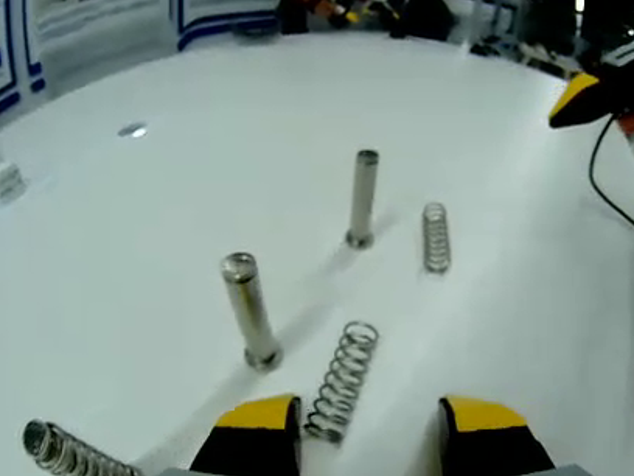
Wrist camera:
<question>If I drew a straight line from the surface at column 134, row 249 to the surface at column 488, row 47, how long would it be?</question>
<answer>1.441 m.</answer>
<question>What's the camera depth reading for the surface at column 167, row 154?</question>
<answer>0.288 m.</answer>
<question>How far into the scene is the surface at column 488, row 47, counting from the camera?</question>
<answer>1.069 m.</answer>
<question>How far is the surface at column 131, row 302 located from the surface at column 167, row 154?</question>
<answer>0.177 m.</answer>
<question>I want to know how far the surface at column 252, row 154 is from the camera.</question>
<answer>0.282 m.</answer>
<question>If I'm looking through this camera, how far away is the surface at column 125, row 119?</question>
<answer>0.383 m.</answer>
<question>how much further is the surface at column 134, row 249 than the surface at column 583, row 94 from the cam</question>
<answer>0.056 m.</answer>
